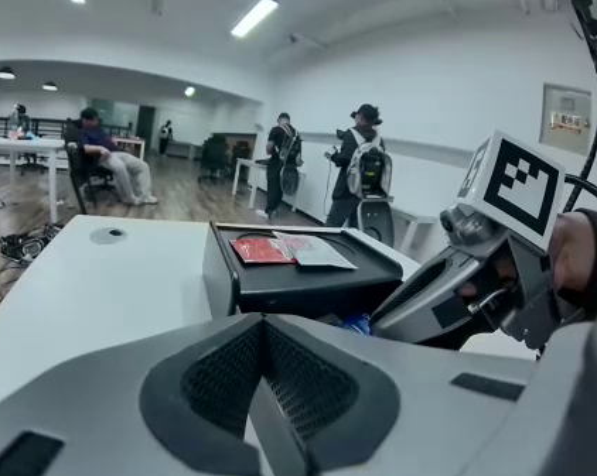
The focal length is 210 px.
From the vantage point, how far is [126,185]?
1962 millimetres

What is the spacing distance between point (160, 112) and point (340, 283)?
17.763ft

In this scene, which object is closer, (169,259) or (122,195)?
(169,259)

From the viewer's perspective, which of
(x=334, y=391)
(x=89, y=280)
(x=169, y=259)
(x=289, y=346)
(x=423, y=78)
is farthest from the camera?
(x=423, y=78)

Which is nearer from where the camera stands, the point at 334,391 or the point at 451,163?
the point at 334,391

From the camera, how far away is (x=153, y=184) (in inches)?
118.67

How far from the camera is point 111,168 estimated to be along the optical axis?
5.831 feet

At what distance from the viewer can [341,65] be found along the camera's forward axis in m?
2.635

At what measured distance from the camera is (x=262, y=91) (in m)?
3.860

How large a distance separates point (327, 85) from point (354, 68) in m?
0.535

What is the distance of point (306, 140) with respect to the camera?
3417 millimetres

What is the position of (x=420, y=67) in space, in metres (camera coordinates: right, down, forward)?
(1.473, -1.849, 1.861)

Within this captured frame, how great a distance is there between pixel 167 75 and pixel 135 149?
1623mm

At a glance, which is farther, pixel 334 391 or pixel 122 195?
pixel 122 195

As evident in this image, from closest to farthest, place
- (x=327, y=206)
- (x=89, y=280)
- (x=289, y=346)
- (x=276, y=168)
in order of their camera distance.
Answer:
(x=289, y=346)
(x=89, y=280)
(x=276, y=168)
(x=327, y=206)

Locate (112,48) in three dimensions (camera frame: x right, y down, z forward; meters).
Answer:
(-2.973, -3.114, 1.862)

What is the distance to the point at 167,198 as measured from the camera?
104.36 inches

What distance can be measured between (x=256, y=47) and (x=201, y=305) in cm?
477.4

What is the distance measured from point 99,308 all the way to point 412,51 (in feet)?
10.602

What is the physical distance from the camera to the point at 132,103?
3051mm

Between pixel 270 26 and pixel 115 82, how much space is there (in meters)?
3.251

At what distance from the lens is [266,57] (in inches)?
136.82

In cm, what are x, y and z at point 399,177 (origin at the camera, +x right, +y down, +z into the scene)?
(117.2, -66.6, 233.3)
